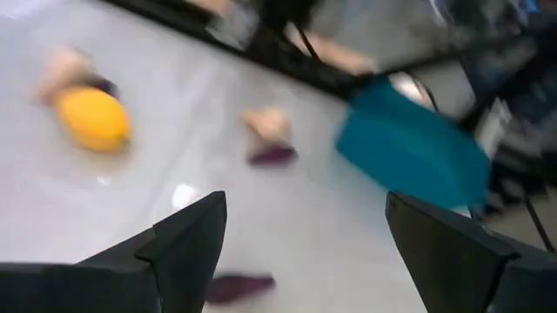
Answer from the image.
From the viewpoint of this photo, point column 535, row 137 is 51.8cm away.
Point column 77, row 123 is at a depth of 24.6cm.
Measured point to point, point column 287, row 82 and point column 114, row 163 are 28.1cm apart.
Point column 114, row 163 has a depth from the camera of 27.1cm.
